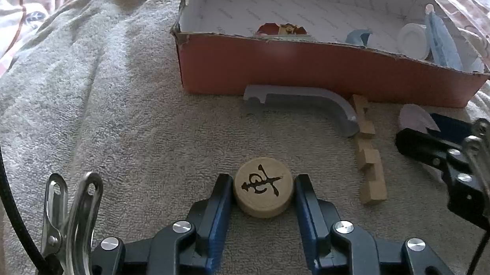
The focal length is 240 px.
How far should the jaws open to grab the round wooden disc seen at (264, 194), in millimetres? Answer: It measures about 29mm.
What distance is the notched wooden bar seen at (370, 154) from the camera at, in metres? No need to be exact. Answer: Maybe 0.14m.
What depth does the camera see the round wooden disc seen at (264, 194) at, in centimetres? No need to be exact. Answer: That's 11cm.
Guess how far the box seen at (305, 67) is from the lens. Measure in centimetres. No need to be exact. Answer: Somewhere near 14cm.
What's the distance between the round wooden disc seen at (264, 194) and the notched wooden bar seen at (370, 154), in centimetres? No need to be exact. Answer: I get 7cm.
